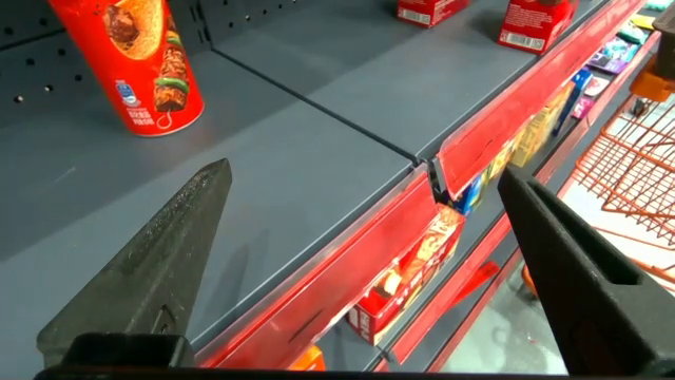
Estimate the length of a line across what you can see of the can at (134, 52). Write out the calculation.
Physical size: about 6.3 cm
Edges: (96, 76), (175, 28)
Apparent size = sqrt((175 - 96)^2 + (76 - 28)^2) = 92 px
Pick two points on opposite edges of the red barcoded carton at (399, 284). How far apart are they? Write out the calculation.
Physical size: about 25.2 cm
Edges: (359, 333), (459, 213)
Apparent size = sqrt((459 - 359)^2 + (333 - 213)^2) = 156 px
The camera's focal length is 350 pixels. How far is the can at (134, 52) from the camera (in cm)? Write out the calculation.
Distance from the camera = focal length * physical size / apparent size = 350 * 6.3 / 92 = 24.0 cm
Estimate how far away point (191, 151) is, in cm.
25.1
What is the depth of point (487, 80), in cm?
30.7
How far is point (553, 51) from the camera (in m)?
0.351
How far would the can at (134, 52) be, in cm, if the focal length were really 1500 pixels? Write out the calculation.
Distance from the camera = focal length * physical size / apparent size = 1500 * 6.3 / 92 = 102.7 cm
